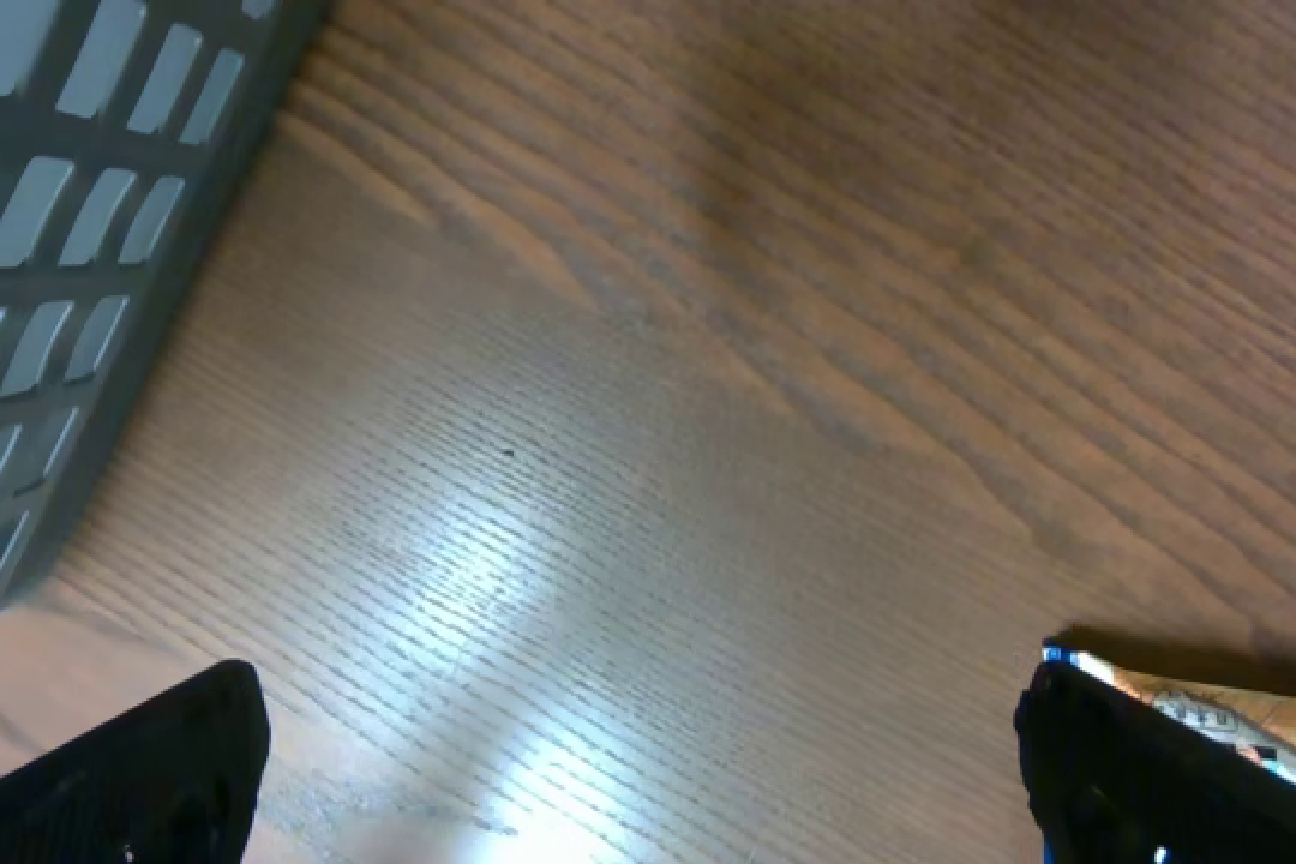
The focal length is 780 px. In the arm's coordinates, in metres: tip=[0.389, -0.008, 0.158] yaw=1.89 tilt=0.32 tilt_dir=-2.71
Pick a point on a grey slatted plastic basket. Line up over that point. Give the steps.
Grey slatted plastic basket: pixel (66, 116)
Going straight down, the gripper lands at: (649, 466)
Offset right in the image ≈ -0.116 m
Offset up in the image ≈ 0.087 m
Image right, in the arm's axes = (cos(yaw), sin(yaw)) = (cos(1.89), sin(1.89)) = (-0.314, 0.949)
Image up, in the arm's axes = (-sin(yaw), cos(yaw)) = (-0.949, -0.314)
Move = offset right · image right + offset up · image up = -0.116 · (-0.314, 0.949) + 0.087 · (-0.949, -0.314) = (-0.046, -0.137) m
Target = tip + move = (0.389, -0.008) + (-0.046, -0.137) = (0.343, -0.145) m
Length of the move = √((-0.046)² + (-0.137)²) = 0.145 m
Lined up before moving (within 0.02 m)? 0.145 ≥ 0.02, so no
